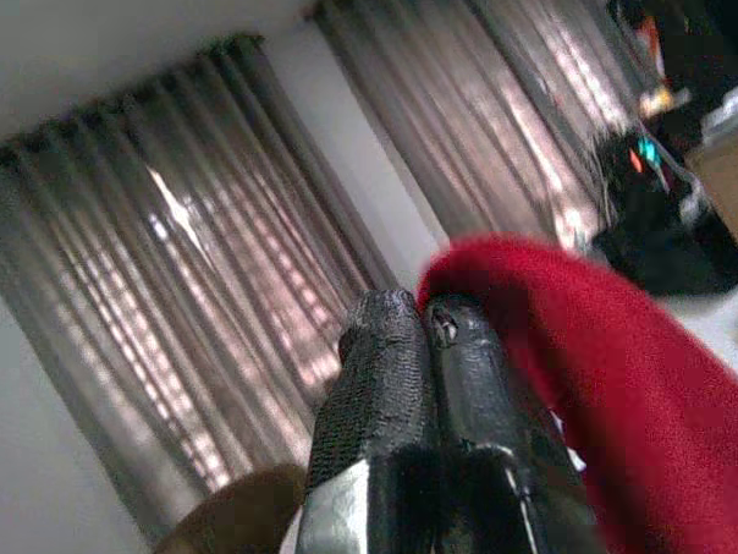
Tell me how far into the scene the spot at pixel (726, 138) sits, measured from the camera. 0.920 metres.
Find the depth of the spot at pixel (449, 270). 0.093 metres.
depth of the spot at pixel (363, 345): 0.072 metres.
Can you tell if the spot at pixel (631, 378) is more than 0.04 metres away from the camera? Yes.
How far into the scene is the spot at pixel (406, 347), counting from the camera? 0.071 metres.
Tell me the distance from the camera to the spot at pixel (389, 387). 0.063 metres.
